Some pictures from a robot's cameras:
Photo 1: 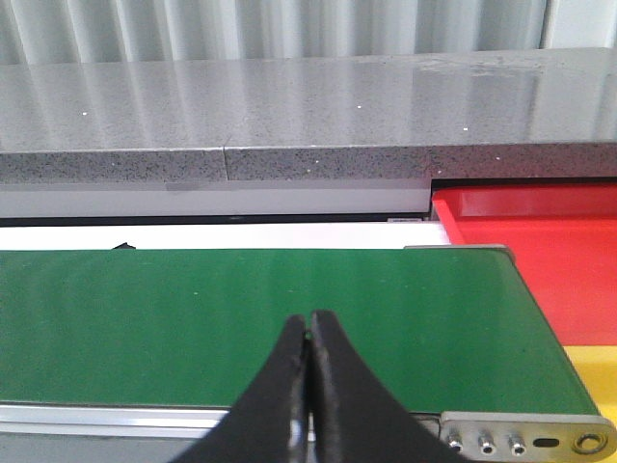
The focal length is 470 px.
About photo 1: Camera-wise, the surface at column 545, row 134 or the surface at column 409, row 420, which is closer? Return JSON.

{"value": "surface at column 409, row 420"}

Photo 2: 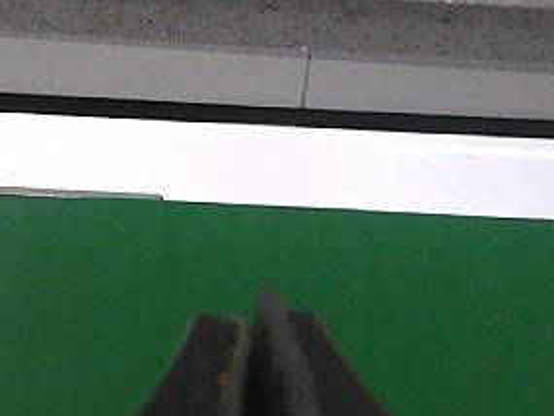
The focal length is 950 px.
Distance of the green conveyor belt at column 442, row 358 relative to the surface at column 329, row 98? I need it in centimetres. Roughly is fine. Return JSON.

{"value_cm": 27}

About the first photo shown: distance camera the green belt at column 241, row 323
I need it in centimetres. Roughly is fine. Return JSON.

{"value_cm": 29}

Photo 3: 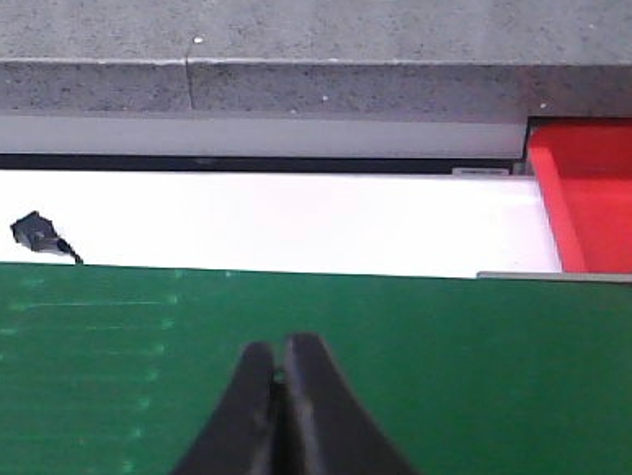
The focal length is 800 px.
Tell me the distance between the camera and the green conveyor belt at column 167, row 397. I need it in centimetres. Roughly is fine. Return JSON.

{"value_cm": 34}

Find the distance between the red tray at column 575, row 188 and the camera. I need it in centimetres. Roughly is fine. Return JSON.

{"value_cm": 55}

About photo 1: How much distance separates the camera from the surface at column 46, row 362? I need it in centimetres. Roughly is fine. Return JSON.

{"value_cm": 27}

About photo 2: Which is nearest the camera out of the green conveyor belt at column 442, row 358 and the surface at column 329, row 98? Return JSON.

{"value": "green conveyor belt at column 442, row 358"}

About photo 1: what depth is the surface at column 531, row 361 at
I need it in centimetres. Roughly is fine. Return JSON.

{"value_cm": 25}

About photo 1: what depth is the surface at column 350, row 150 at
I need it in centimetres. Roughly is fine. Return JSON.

{"value_cm": 50}

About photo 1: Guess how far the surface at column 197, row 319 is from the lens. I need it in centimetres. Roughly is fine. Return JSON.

{"value_cm": 29}

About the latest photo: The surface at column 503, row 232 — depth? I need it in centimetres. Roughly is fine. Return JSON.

{"value_cm": 52}

